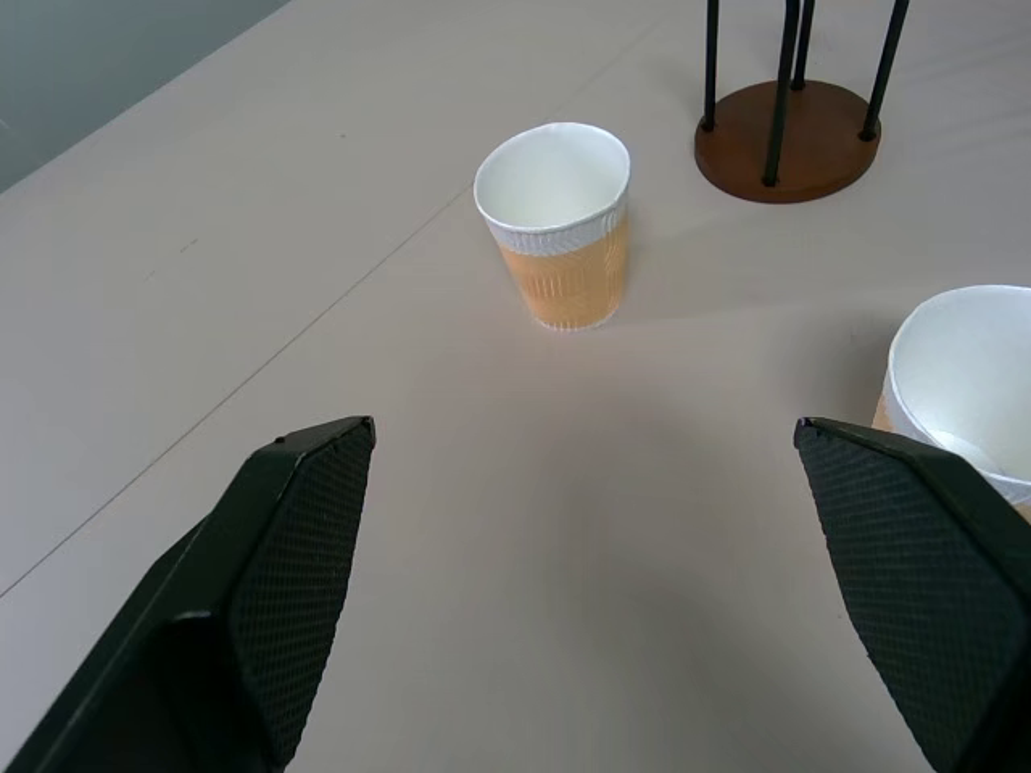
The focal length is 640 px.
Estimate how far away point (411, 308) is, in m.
0.391
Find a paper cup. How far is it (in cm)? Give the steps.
Pixel: (550, 192)
Edges: (551, 124), (551, 327)
Size in the image = 327 − 124 = 203 px
Actual size ≈ 10.2 cm
Depth = focal length × actual size ÷ size in the image = 640 × 10.2 ÷ 203 = 32.2 cm
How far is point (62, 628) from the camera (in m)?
0.338
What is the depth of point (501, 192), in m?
0.315
